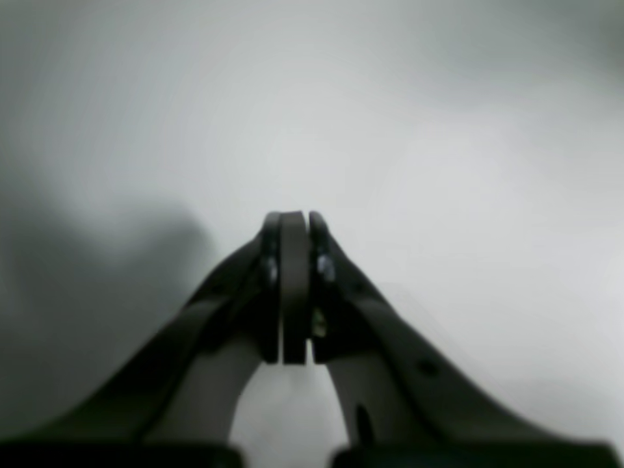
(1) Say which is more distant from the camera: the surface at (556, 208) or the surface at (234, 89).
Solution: the surface at (234, 89)
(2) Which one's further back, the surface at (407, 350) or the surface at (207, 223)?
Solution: the surface at (207, 223)
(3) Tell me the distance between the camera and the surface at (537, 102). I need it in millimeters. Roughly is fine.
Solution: 178 millimetres
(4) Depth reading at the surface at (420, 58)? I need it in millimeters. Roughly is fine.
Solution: 196 millimetres
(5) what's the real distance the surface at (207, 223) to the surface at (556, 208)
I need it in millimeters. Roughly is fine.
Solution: 186 millimetres
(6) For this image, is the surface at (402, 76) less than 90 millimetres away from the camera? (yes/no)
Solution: no
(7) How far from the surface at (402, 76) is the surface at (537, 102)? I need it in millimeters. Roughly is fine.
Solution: 67 millimetres
